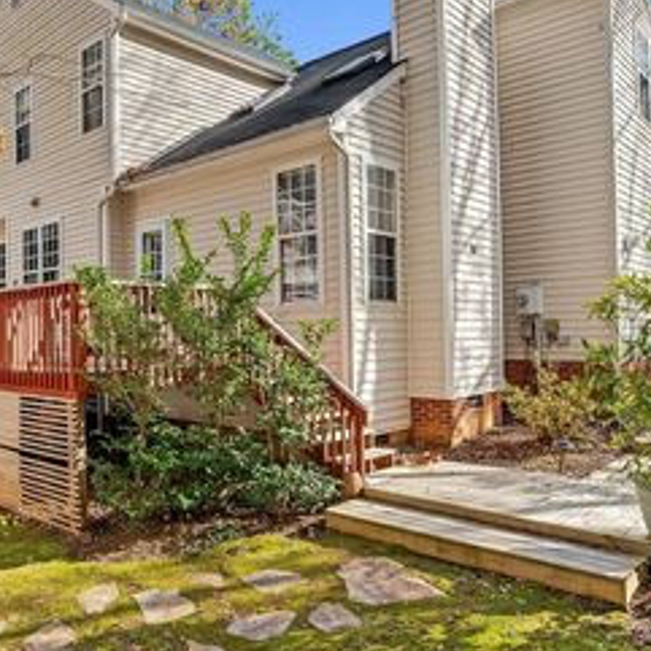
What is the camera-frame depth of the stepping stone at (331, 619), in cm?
475.0
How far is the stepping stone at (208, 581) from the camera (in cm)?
547.9
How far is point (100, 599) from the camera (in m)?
5.27
